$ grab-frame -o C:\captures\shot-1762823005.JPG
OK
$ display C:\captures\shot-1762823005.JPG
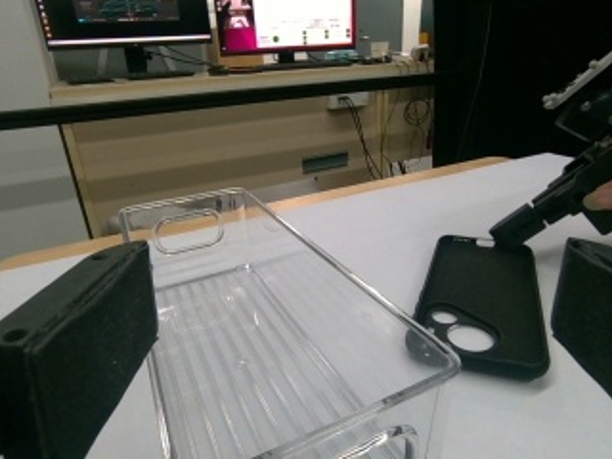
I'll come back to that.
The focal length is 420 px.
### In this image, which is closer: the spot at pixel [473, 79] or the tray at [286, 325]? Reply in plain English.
The tray at [286, 325].

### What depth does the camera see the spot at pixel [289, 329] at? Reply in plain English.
The spot at pixel [289, 329] sits about 11.2 in away.

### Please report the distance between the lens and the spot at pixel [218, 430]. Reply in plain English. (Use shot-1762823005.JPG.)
I'd estimate 8.4 in.

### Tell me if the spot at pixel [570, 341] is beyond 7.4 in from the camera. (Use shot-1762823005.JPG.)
No

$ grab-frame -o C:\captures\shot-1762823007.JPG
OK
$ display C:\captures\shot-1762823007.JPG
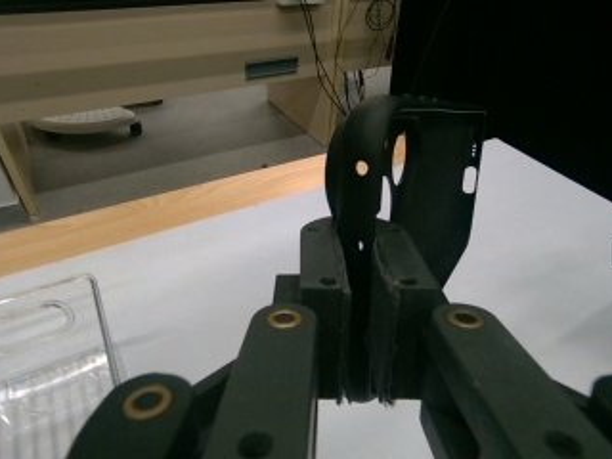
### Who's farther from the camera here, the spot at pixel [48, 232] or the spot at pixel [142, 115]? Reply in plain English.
Farther: the spot at pixel [142, 115]

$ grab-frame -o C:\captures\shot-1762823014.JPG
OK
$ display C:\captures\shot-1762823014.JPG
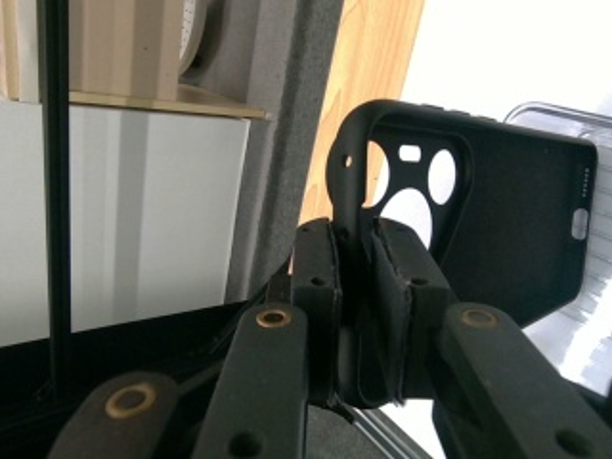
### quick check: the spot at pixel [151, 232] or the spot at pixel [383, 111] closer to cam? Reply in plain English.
The spot at pixel [383, 111] sits closer.

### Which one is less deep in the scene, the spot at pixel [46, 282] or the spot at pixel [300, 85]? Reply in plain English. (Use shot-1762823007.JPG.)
Looks like the spot at pixel [46, 282].

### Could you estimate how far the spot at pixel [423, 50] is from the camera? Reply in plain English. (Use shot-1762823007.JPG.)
54.7 in.

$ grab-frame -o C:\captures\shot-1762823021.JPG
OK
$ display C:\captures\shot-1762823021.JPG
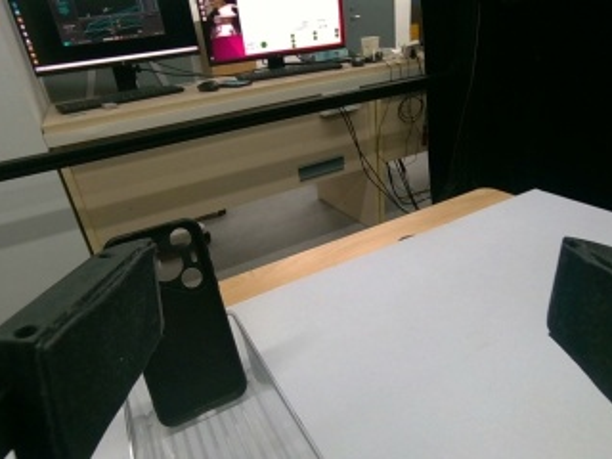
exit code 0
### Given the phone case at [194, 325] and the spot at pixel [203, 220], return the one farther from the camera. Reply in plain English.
The spot at pixel [203, 220] is farther.

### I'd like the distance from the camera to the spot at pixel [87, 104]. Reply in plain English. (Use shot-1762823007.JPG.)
It's 50.5 in away.

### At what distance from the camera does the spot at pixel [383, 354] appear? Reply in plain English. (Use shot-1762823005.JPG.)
It's about 7.4 in away.

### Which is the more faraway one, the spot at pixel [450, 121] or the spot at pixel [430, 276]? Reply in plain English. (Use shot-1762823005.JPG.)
That's the spot at pixel [450, 121].

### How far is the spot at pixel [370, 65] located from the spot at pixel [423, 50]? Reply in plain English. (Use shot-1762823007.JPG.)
13.7 in

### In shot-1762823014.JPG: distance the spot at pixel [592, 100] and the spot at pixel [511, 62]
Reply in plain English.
Estimated: 1.9 in.

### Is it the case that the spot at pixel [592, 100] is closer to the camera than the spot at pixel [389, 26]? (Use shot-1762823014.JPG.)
Yes

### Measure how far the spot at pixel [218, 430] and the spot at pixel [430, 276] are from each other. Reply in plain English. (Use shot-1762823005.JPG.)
It comes to 7.7 in.

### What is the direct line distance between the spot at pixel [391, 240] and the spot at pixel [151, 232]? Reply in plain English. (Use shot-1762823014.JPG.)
roughly 52.7 in

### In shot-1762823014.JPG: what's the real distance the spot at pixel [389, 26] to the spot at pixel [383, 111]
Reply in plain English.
Roughly 9.6 in.

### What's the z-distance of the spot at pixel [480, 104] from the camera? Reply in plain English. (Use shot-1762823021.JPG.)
It's about 57.6 in away.

